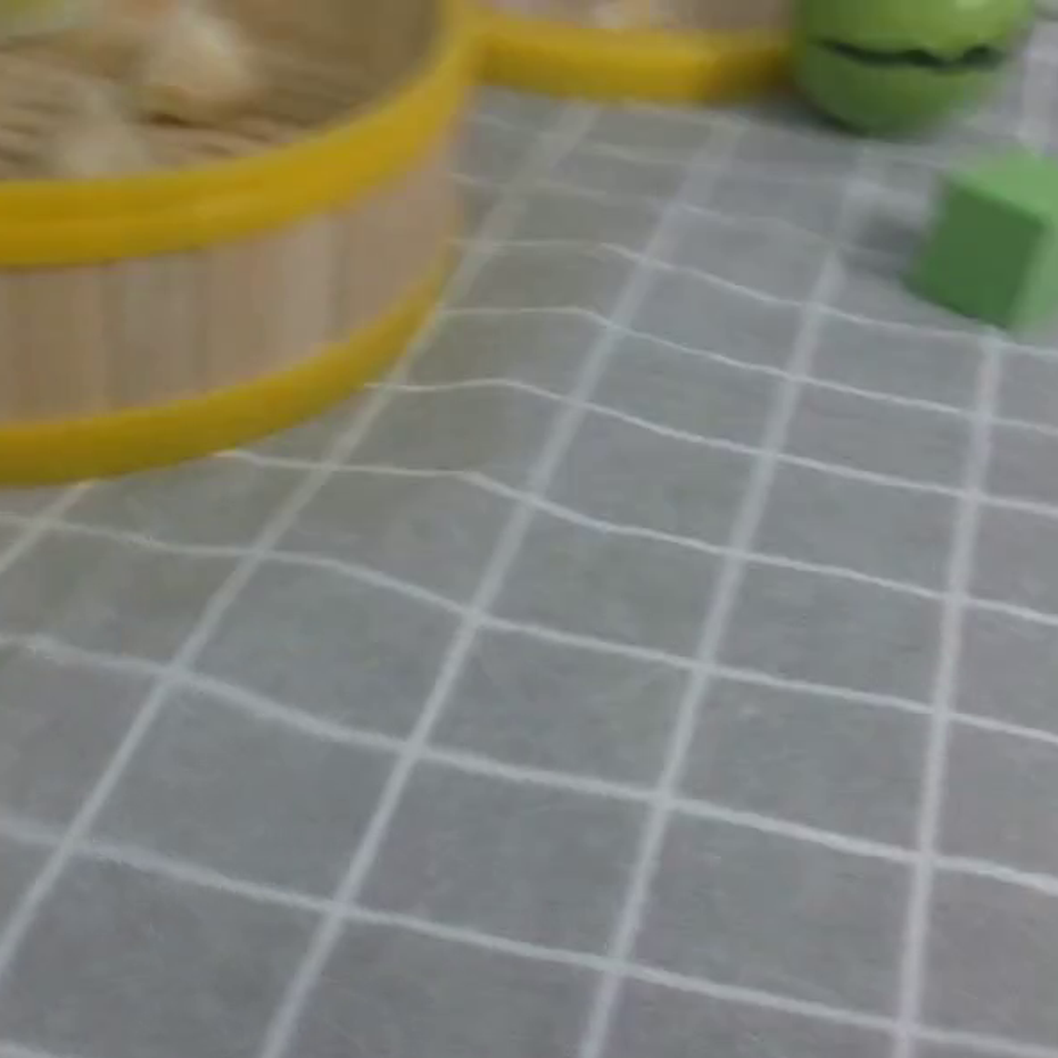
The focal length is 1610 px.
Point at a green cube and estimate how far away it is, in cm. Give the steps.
Location: (1005, 238)
Edge pixels: (976, 319), (1045, 157)
Apparent size = sqrt((1045 - 976)^2 + (319 - 157)^2) = 176 px
Real size: about 4.7 cm
Distance from the camera = focal length * real size / apparent size = 1610 * 4.7 / 176 = 43.0 cm
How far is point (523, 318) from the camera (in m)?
0.425
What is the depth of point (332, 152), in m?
0.352
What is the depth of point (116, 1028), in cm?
25.2
